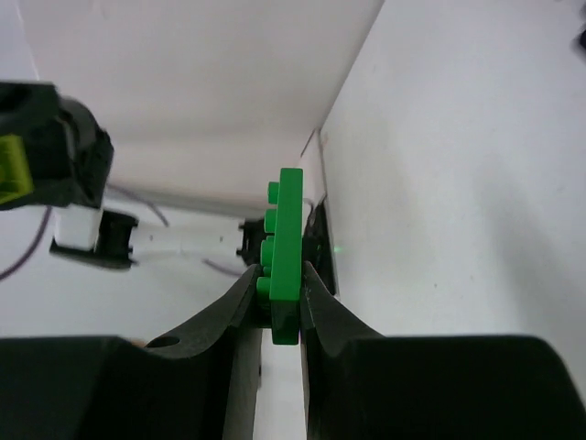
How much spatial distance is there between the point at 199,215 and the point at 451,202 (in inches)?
28.09

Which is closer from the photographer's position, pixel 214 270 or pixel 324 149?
pixel 324 149

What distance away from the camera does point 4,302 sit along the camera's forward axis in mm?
955

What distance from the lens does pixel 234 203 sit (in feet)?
3.266

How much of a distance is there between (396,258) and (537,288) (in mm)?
190

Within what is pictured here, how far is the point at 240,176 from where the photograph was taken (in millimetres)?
916

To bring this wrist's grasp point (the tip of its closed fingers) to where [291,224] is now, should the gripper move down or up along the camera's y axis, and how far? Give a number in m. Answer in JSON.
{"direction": "up", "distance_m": 0.019}

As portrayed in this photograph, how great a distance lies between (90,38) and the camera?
24.20 inches

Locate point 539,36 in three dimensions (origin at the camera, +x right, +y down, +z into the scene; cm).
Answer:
(20.0, -15.2, 29.2)

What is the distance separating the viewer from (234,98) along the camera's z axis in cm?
72.9

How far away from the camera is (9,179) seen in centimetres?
19.6

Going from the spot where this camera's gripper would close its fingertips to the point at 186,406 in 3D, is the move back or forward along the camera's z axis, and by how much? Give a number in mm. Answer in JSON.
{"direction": "back", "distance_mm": 98}

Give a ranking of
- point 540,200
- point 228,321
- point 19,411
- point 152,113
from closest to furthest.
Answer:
1. point 19,411
2. point 228,321
3. point 540,200
4. point 152,113

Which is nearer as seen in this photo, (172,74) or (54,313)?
(172,74)

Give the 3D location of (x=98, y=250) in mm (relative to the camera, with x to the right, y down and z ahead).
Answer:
(-318, 45, 582)

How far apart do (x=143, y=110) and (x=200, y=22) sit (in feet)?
0.758

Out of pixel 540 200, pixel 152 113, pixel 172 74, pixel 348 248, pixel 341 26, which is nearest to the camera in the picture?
pixel 540 200

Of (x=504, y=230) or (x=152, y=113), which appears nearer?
(x=504, y=230)

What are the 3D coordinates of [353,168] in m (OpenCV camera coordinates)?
(0.098, -0.091, 0.603)

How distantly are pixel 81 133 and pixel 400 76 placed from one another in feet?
1.316

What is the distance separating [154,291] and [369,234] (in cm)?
75.8

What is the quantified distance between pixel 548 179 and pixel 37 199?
0.348 meters

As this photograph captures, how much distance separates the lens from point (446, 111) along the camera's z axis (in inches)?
15.42

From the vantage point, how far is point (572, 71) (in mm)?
260

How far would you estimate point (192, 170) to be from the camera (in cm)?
89.0

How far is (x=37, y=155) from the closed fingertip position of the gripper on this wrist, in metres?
0.224

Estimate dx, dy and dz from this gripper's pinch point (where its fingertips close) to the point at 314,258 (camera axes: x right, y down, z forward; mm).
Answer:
(40, 45, 492)
